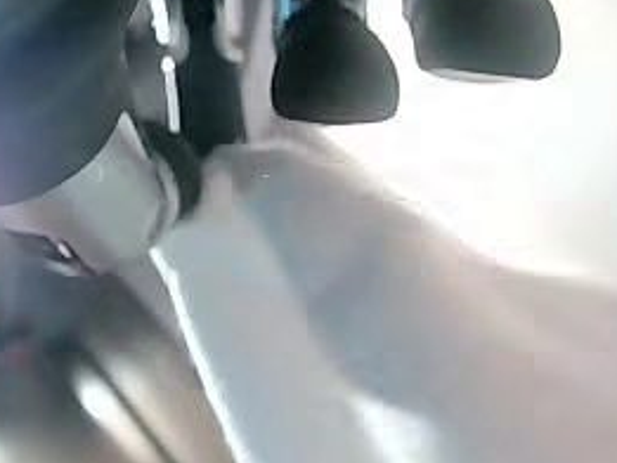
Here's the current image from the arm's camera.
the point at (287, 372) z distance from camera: 11.1 cm
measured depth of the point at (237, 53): 13.5 cm
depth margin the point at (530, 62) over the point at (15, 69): 6.4 cm
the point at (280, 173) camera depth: 12.5 cm
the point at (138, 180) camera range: 10.7 cm
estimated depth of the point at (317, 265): 11.8 cm
